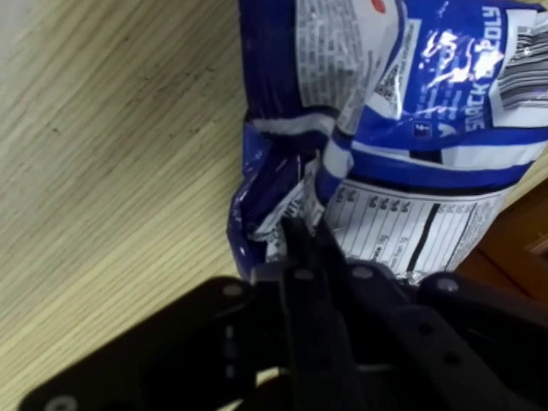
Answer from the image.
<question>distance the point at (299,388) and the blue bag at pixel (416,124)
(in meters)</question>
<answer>0.10 meters</answer>
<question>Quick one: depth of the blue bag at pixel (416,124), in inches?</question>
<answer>6 inches</answer>
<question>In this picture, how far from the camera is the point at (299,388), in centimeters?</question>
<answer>8 centimeters</answer>
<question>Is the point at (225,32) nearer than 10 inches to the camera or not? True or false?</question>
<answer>True</answer>
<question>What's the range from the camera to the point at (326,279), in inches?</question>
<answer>5 inches</answer>
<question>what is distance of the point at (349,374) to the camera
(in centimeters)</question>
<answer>9 centimeters</answer>
